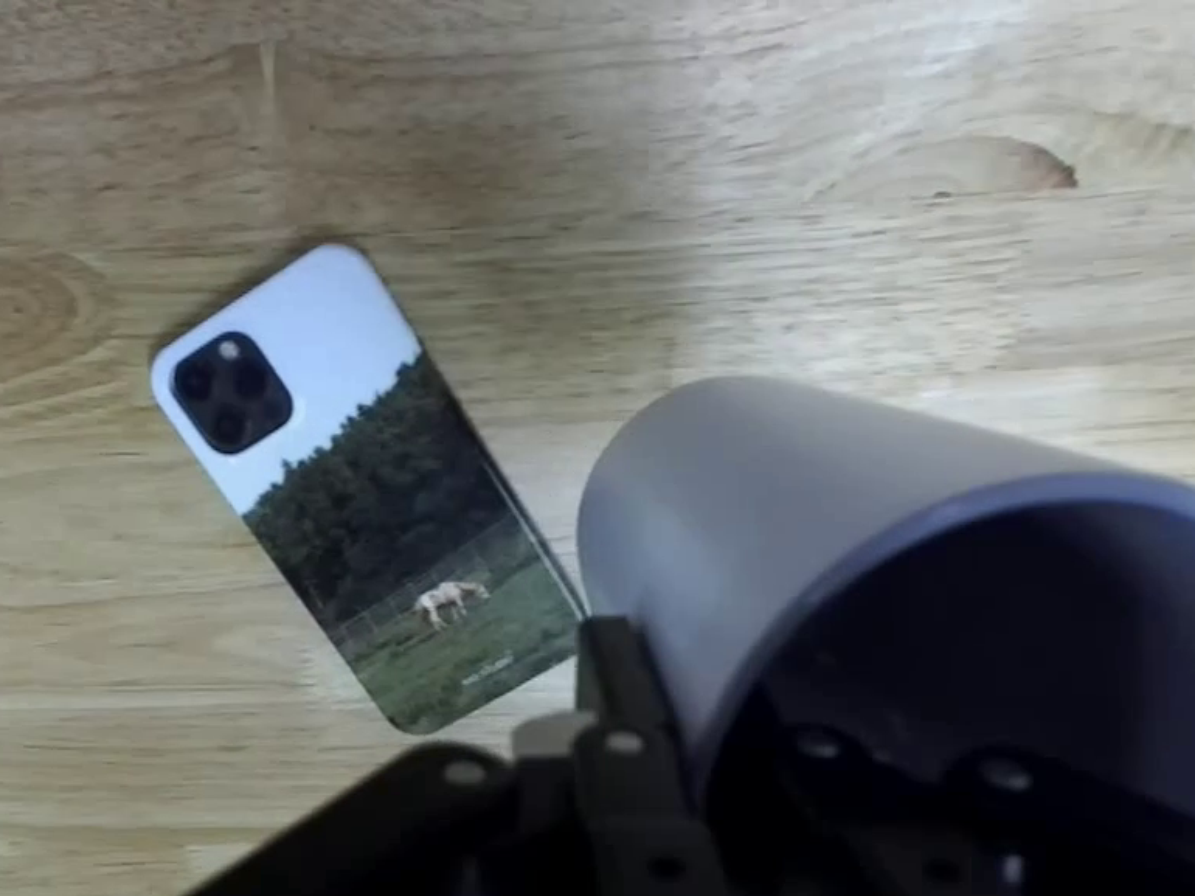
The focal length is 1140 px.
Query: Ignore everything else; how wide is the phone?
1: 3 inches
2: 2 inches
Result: 1
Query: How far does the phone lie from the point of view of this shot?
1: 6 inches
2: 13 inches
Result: 2
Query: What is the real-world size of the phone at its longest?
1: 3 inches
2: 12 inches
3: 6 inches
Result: 3
